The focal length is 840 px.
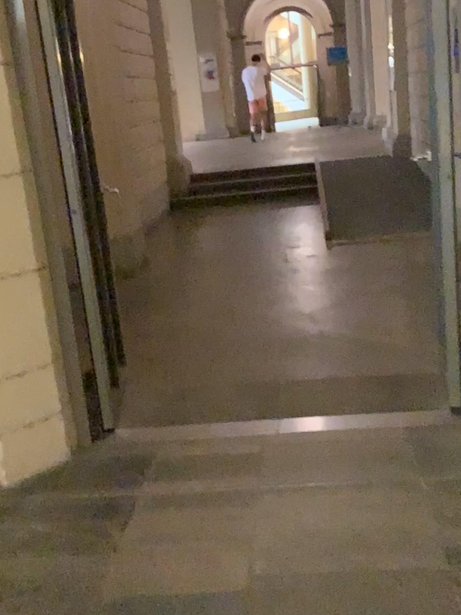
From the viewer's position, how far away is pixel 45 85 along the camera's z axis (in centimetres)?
347

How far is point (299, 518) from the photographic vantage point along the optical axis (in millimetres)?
2922

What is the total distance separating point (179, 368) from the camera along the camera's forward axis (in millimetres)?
4614

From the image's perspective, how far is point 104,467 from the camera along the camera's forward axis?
11.6 feet

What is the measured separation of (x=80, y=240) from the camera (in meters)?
3.68

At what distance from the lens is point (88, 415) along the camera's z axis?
12.4 feet

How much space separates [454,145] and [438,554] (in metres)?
1.63

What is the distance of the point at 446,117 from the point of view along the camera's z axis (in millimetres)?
3429

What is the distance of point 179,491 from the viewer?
10.6ft

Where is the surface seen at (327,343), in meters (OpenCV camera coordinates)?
(0.54, 0.21, 4.74)

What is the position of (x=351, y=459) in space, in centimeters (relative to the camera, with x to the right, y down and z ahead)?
(48, 60, 335)

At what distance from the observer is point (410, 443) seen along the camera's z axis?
3442mm

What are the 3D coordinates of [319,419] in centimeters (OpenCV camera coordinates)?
(40, 50, 380)
